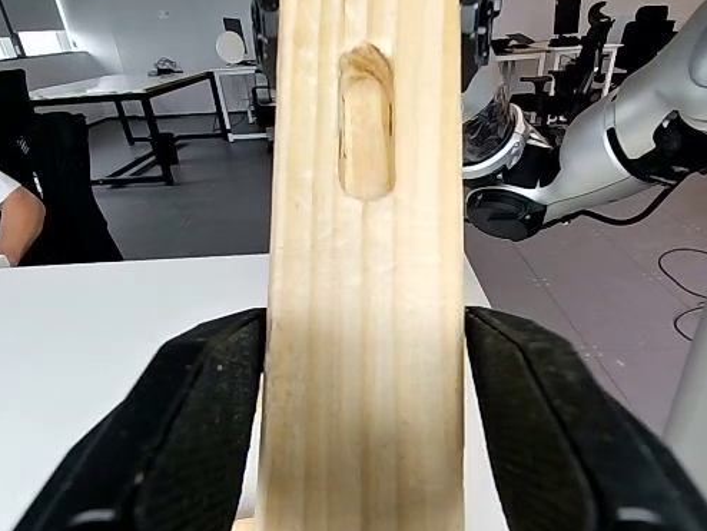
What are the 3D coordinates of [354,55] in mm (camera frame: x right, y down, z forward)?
(0, -47, 100)

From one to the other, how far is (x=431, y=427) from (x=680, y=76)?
0.312 m

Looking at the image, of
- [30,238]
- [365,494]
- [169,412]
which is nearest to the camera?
[169,412]

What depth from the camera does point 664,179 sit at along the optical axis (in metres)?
0.320

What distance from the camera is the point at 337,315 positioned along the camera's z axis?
3.50 inches

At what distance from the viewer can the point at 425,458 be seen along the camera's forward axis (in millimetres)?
83

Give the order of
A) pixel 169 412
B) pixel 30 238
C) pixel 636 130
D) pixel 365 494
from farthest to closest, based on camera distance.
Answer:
pixel 30 238, pixel 636 130, pixel 365 494, pixel 169 412

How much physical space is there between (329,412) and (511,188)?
323 millimetres

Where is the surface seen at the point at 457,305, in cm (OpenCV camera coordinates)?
(2.1, 0.8, 8.9)

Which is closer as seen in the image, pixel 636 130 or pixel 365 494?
pixel 365 494

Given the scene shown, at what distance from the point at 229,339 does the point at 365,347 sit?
0.088 ft

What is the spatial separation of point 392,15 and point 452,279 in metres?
0.061

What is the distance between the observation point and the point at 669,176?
0.316 meters

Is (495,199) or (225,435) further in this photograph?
(495,199)

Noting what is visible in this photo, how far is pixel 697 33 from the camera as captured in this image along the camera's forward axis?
0.274 m

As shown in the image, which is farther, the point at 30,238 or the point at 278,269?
the point at 30,238

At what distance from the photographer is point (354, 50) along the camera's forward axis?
0.328ft

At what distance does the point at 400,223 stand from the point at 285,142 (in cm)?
3.1

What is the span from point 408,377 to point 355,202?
1.51 inches

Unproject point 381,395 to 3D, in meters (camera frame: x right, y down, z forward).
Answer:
(0.006, 0.026, 0.085)

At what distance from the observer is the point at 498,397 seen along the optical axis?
0.256 ft

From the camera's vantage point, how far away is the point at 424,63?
0.099 metres

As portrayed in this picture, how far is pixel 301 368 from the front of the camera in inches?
3.43
